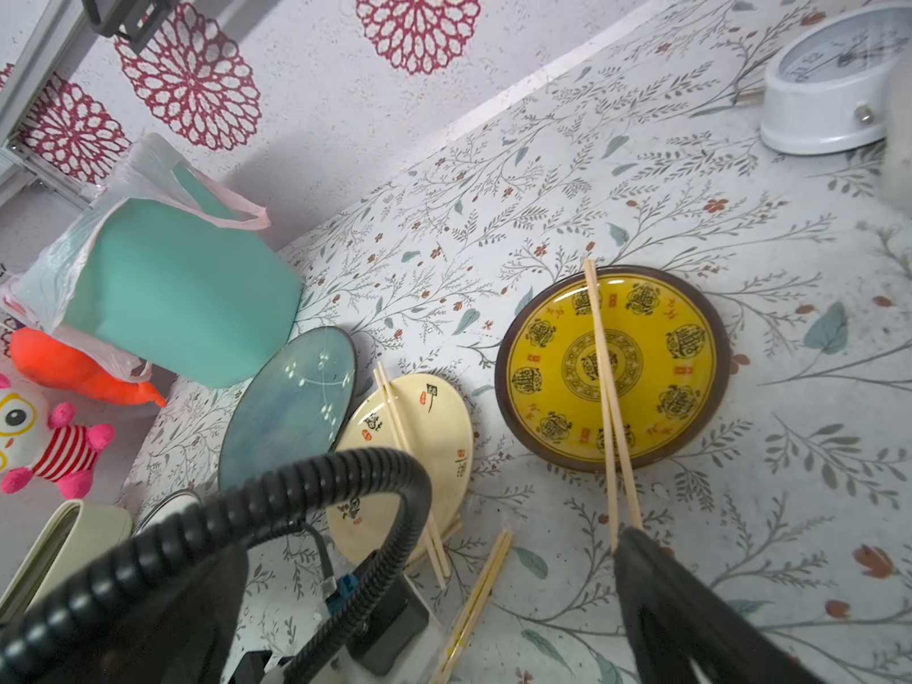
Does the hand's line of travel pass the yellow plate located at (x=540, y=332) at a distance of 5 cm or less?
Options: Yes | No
No
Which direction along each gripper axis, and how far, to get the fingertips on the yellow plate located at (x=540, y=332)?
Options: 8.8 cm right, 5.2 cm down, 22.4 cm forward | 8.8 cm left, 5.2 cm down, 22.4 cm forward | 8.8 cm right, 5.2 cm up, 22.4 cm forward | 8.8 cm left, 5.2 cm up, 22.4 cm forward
8.8 cm right, 5.2 cm down, 22.4 cm forward
